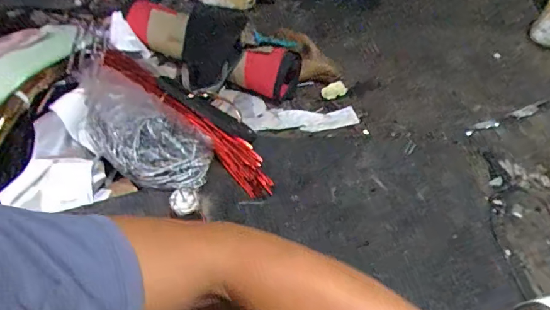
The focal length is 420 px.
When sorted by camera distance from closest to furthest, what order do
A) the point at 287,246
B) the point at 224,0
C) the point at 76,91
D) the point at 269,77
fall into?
the point at 287,246 → the point at 76,91 → the point at 269,77 → the point at 224,0

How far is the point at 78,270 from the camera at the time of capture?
0.240 m

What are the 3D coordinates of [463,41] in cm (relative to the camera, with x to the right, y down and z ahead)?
(66.7, -40.2, 149.7)

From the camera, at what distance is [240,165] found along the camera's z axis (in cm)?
95.3

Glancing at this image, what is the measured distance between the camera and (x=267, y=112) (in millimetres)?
1130

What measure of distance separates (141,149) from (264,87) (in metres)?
0.410

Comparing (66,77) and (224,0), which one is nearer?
(66,77)

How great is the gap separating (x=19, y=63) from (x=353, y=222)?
2.882ft

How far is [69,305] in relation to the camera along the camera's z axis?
23.4cm

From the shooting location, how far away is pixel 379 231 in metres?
0.948

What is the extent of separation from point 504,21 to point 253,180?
4.861 ft

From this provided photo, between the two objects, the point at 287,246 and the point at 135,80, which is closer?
the point at 287,246

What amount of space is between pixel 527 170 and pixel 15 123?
1217 millimetres

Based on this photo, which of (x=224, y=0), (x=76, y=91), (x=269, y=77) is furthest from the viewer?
(x=224, y=0)

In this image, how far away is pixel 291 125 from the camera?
3.565ft

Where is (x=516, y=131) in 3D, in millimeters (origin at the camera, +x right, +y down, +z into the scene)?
(659, -64, 1154)

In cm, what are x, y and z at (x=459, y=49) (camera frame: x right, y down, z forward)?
(65.3, -37.4, 149.9)

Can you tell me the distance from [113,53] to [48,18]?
35.9 centimetres

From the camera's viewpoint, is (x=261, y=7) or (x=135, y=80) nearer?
(x=135, y=80)

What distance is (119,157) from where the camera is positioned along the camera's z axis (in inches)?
34.74

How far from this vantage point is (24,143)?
0.893 metres

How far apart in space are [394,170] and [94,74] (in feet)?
2.552

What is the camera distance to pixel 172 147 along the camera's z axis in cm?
90.7
